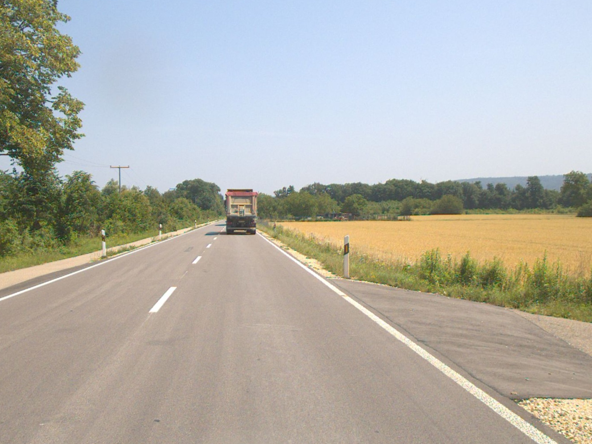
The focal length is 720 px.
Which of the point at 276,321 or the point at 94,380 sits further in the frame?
the point at 276,321

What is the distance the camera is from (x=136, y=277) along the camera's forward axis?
709 inches

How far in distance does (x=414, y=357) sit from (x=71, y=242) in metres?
34.5

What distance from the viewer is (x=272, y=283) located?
16.2 m

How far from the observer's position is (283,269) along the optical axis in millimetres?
20856

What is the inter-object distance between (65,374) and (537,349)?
6.13 metres

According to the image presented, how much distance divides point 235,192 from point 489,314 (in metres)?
46.6

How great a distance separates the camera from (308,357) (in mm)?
7921

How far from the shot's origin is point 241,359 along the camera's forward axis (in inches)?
300

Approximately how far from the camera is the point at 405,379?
6.89 metres

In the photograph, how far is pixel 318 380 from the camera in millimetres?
6787

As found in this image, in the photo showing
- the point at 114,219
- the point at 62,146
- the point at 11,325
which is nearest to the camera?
the point at 11,325

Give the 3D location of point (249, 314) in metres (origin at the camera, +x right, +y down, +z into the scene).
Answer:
(-0.72, 1.38, 11.16)

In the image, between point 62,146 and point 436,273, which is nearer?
point 436,273

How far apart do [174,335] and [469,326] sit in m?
4.50

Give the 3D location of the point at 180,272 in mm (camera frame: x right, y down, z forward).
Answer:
(-3102, 1289, 19204)

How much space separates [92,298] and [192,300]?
2.16 m

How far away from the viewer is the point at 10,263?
2613 centimetres

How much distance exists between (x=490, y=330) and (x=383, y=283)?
676cm

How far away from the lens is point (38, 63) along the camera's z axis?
121 ft

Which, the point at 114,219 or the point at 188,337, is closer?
the point at 188,337

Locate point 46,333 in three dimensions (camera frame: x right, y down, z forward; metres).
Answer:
(-3.33, 1.42, 9.44)

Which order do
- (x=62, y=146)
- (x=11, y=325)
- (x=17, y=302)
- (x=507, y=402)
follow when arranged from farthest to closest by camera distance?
(x=62, y=146)
(x=17, y=302)
(x=11, y=325)
(x=507, y=402)
